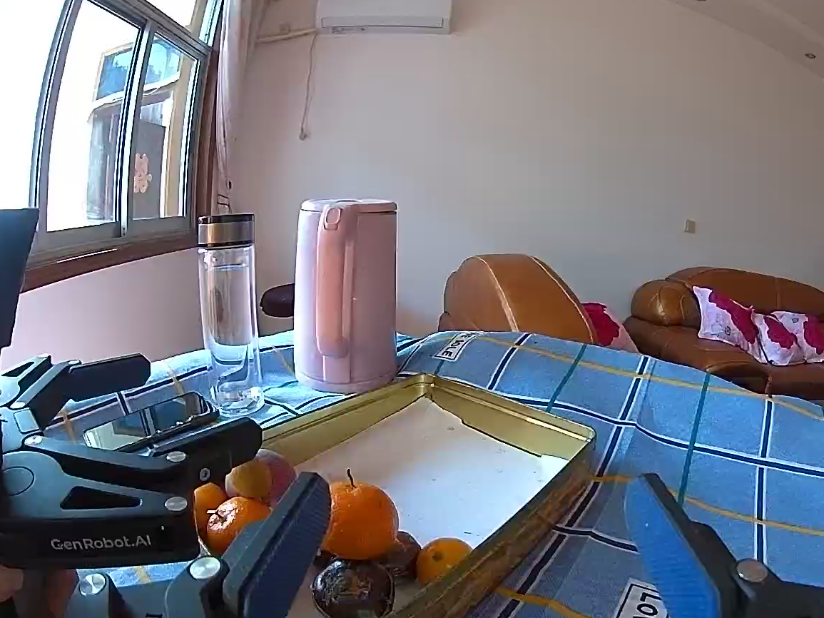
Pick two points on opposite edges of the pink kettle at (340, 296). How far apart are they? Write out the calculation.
Real size: about 13.1 cm
Edges: (292, 296), (397, 296)
Size in pixels = 397 - 292 = 105 px
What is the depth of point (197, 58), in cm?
151.8
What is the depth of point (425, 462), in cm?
37.2
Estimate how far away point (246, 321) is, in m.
0.426
